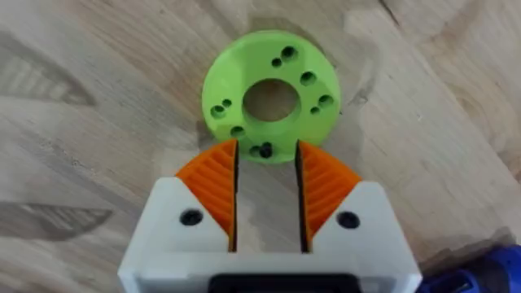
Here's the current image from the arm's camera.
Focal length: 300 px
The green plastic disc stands 2.1 cm high.
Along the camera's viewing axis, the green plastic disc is 17.3 cm out.
